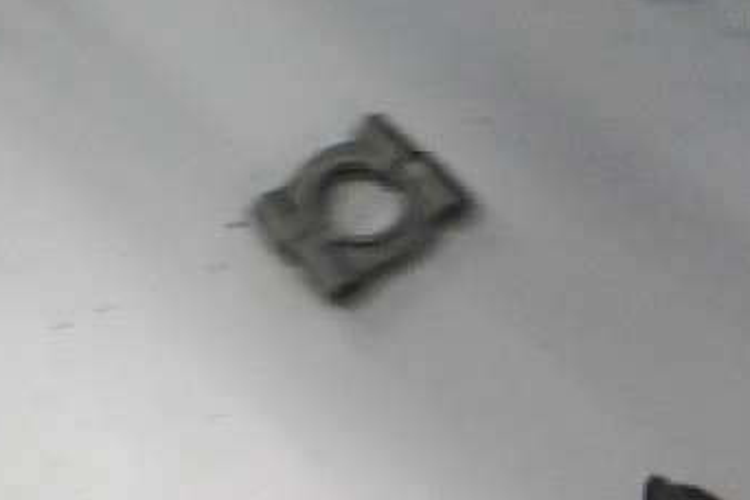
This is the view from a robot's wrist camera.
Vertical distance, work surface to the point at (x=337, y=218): 0.0 centimeters.
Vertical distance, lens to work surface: 29.2 centimeters.
